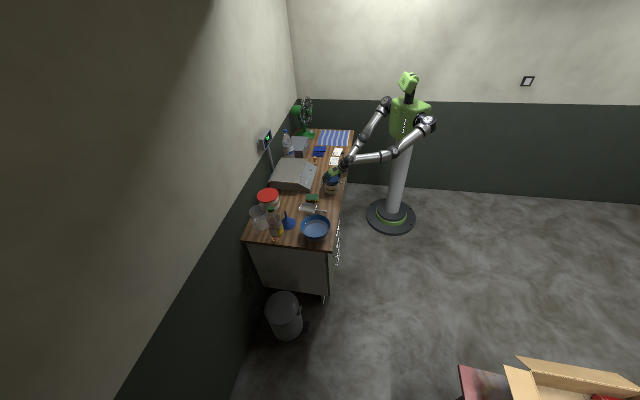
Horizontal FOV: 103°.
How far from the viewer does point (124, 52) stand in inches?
32.23

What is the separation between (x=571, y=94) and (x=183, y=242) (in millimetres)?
3222

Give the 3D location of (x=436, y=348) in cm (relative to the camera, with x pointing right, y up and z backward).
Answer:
(87.4, -111.4, -191.5)

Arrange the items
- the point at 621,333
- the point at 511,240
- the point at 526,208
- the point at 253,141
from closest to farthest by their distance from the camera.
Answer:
the point at 253,141, the point at 621,333, the point at 511,240, the point at 526,208

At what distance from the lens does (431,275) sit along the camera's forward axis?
7.698 feet

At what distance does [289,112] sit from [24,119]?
2056 millimetres

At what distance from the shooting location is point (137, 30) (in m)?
0.86

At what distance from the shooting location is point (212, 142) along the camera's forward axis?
1.32 metres

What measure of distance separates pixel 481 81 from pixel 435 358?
2.35 m

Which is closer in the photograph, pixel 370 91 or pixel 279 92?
pixel 279 92

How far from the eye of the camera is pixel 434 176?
3.07 meters

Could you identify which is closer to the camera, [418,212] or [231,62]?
[231,62]

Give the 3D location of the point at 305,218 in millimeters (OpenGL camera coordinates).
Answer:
(-96, -123, -1697)

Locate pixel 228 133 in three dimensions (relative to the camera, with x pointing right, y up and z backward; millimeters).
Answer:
(-524, 381, -1461)

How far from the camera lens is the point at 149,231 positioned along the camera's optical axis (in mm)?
976

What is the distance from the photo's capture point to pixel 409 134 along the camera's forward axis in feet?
5.99

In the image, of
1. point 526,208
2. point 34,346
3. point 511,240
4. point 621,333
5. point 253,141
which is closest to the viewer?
point 34,346

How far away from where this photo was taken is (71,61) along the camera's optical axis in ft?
2.23

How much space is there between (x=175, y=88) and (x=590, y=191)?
13.202 feet

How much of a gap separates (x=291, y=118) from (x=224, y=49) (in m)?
1.25

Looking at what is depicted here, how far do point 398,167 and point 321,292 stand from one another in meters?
1.29

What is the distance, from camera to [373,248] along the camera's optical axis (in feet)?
8.52

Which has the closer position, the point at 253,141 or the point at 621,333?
the point at 253,141
